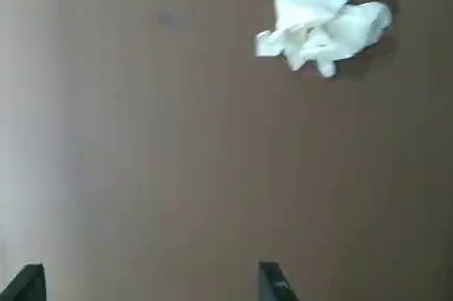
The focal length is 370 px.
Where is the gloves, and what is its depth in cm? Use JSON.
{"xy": [323, 25], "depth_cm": 58.8}
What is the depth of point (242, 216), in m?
0.644
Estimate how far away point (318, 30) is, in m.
0.587
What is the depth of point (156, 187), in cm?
63.7
